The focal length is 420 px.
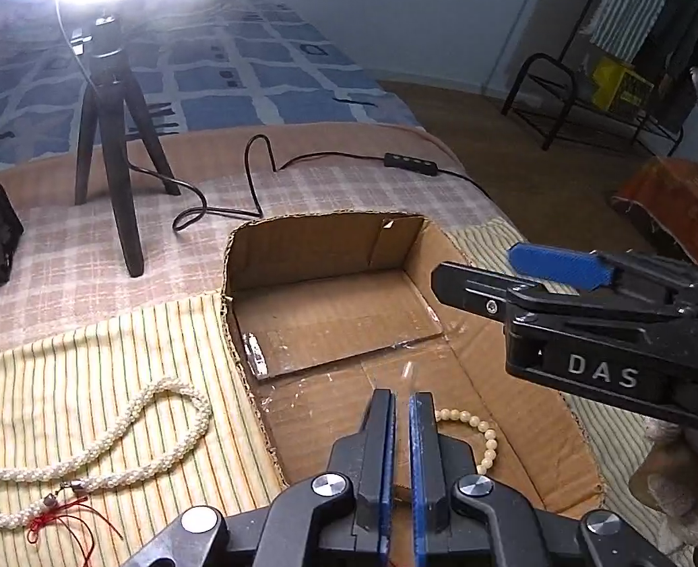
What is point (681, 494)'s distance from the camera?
105 mm

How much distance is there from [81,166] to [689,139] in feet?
11.526

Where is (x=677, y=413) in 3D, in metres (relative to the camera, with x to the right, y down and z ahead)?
(0.085, 0.034, 0.080)

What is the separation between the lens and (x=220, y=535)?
0.214 ft

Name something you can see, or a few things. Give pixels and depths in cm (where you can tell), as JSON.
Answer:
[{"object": "open cardboard box", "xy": [331, 250], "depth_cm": 32.6}, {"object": "black tripod", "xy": [109, 142], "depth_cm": 26.7}, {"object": "cream bead bracelet", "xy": [485, 429]}, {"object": "long pearl necklace", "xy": [82, 465]}]

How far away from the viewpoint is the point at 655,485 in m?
0.114

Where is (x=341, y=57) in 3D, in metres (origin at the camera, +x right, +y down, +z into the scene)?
(-0.031, -0.525, 0.868)

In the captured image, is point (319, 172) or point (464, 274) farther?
point (319, 172)

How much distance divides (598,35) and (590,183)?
28.32 inches

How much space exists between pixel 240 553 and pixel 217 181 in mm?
403

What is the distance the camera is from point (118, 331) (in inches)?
10.41

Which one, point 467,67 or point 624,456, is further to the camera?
point 467,67

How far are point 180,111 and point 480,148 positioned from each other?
4.047 feet

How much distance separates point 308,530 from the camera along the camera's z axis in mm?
66

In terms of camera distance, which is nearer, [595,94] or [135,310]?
[135,310]

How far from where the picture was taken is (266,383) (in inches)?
10.54

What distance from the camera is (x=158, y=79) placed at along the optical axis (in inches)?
24.34

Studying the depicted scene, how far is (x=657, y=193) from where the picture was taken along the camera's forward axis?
125.3cm
